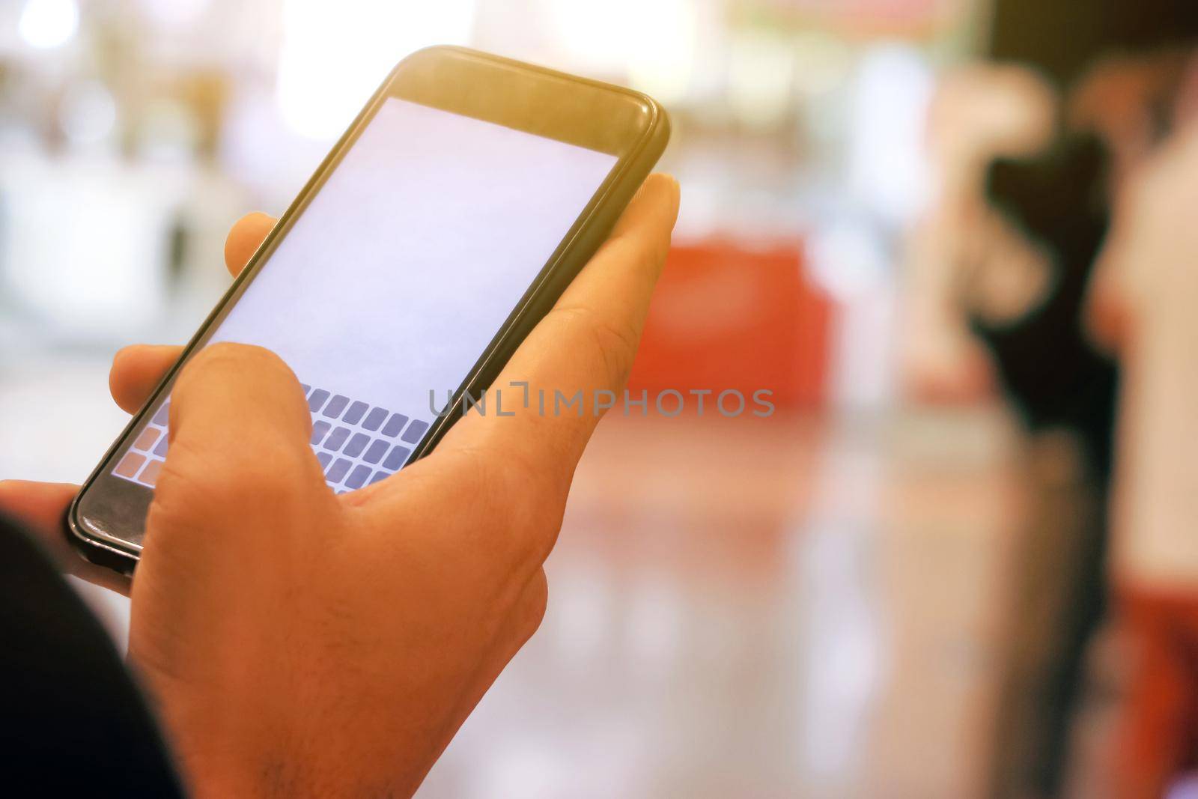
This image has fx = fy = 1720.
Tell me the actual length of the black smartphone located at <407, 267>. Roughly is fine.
15 cm
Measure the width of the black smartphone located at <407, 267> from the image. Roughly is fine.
6 cm
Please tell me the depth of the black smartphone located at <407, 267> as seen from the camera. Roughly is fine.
36 cm
